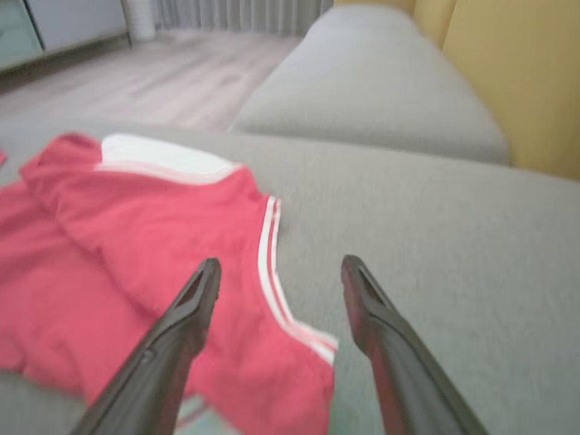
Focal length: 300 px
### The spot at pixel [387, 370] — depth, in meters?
0.069 m

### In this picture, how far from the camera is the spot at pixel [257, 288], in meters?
0.219 m

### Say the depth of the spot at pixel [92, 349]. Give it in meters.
0.179 m

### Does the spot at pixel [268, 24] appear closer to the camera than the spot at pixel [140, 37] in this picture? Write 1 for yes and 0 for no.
0

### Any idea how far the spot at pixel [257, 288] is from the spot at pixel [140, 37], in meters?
3.435 m

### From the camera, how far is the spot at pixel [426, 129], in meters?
0.576 m

